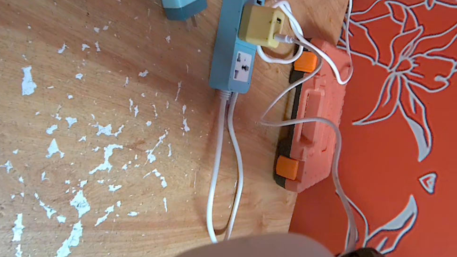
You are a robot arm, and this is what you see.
Side to side, the width of the plug at (261, 20) is about 1.9 inches.
